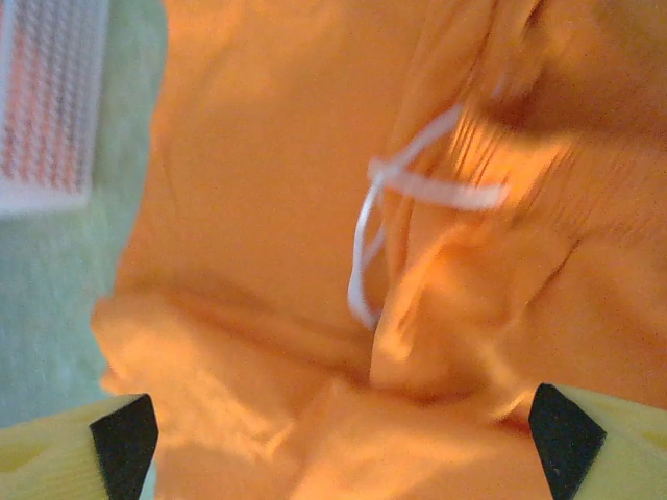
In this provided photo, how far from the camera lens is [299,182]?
29.8 centimetres

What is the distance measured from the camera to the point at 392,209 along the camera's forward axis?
0.216 m

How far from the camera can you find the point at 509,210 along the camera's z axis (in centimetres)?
18.0

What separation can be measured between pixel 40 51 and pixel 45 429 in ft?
1.350

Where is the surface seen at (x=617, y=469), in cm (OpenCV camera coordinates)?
(4.7, 3.6, 6.7)

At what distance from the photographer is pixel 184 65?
1.211 feet

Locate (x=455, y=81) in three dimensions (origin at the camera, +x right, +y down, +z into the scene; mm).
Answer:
(62, -88, 209)

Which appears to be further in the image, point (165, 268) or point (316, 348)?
point (165, 268)

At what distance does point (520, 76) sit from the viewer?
191mm

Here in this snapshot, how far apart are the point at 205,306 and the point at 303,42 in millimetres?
214

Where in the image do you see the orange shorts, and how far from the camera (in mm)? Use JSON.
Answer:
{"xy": [262, 156], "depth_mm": 318}

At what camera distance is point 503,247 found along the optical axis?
0.598ft

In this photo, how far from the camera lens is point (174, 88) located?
1.228 feet

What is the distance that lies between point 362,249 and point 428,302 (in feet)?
0.217

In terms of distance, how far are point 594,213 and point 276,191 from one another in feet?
0.686

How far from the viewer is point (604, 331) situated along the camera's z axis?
159 millimetres

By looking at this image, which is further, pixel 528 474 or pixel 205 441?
pixel 205 441

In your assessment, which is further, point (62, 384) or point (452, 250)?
point (62, 384)
